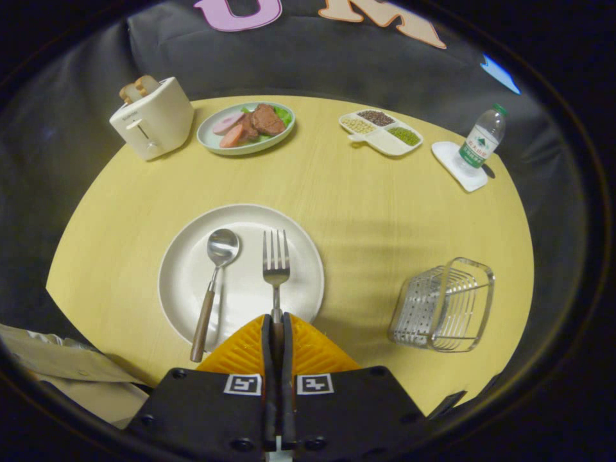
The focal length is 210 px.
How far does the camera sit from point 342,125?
0.39 metres

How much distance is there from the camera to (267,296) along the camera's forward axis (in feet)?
0.79

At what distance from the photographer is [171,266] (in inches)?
9.30

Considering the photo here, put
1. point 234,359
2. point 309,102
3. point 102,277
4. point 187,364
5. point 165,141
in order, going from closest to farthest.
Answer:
point 234,359 < point 187,364 < point 102,277 < point 165,141 < point 309,102

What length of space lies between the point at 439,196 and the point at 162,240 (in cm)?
48.1

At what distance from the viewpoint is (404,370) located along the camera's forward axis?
0.20m

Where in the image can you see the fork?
(275, 262)

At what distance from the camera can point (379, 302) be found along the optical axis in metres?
0.24

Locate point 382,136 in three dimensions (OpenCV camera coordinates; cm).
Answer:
(15.8, -21.9, 37.3)

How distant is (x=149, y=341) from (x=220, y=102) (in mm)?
708

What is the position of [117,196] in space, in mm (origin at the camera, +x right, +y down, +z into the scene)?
(-426, -99, 325)

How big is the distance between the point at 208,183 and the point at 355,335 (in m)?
0.35

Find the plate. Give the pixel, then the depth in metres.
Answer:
(243, 222), 0.282 metres

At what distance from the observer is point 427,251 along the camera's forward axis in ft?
0.91

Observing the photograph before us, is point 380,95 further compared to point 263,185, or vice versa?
point 380,95

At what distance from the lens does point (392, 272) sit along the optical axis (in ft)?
0.86

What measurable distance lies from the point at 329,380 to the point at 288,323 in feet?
0.20

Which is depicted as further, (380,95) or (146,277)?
(380,95)

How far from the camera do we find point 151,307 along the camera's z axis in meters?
0.23
